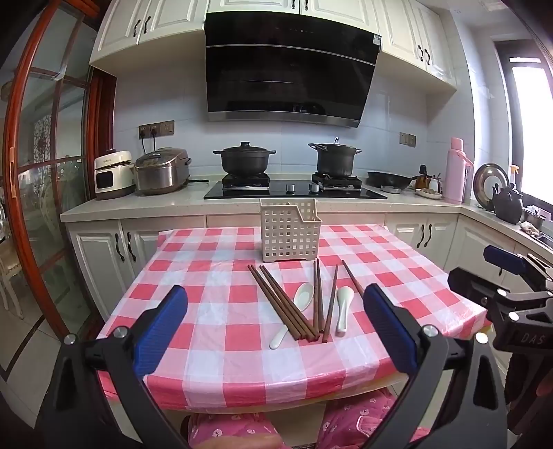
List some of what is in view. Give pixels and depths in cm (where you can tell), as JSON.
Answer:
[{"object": "kettle", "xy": [507, 204]}, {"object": "kitchen counter", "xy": [138, 204], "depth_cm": 73.7}, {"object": "red-and-white checked table", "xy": [214, 332], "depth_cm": 31.0}, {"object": "cream slotted utensil holder", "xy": [289, 235], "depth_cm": 51.5}, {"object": "glass door", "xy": [45, 173]}, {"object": "pink thermos", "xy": [455, 171]}]

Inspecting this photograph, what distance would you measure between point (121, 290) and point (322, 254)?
95.0 cm

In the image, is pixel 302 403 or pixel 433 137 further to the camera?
pixel 433 137

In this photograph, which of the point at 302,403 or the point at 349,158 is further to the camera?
the point at 349,158

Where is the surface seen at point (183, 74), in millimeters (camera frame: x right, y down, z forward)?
(-584, -968, 995)

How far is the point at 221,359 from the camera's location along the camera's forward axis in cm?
26.0

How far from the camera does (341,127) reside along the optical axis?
1.250 metres

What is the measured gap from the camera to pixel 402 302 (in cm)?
36.5

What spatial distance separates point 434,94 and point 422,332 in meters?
1.931

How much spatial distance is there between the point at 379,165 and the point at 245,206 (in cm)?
112.8

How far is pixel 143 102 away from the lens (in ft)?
3.341

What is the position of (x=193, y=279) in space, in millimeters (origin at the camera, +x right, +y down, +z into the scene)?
(-187, 119, 449)

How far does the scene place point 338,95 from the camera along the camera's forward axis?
1.007m

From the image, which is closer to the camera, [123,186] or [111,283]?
[111,283]

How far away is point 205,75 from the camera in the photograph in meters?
1.025

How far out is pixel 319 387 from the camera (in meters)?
0.233

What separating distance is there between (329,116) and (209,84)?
0.704m

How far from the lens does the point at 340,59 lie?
0.829 meters
